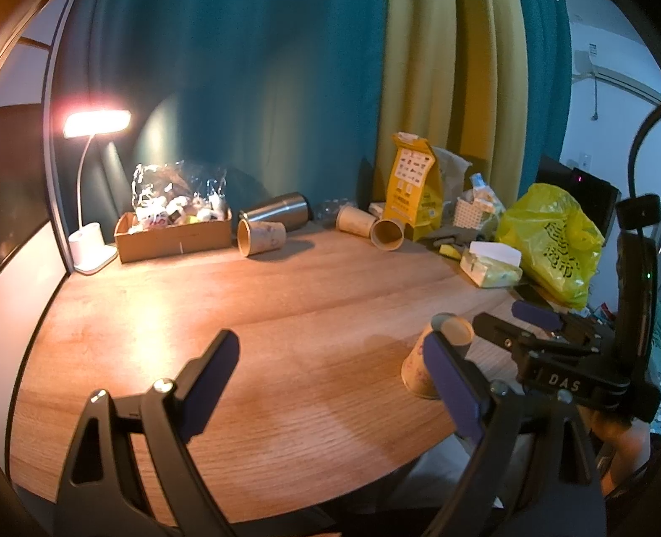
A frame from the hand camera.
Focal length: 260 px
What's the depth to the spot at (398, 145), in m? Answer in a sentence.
The distance between the camera and the spot at (398, 145) comes out to 0.611 m.
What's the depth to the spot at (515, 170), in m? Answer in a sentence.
The distance between the camera and the spot at (515, 170) comes out to 0.731 m.
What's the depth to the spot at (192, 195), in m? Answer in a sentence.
The distance between the camera and the spot at (192, 195) comes out to 0.479 m.
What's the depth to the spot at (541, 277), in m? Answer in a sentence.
The distance between the camera and the spot at (541, 277) comes out to 0.428 m.
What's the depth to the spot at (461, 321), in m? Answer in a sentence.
The distance between the camera and the spot at (461, 321) comes out to 0.257 m.
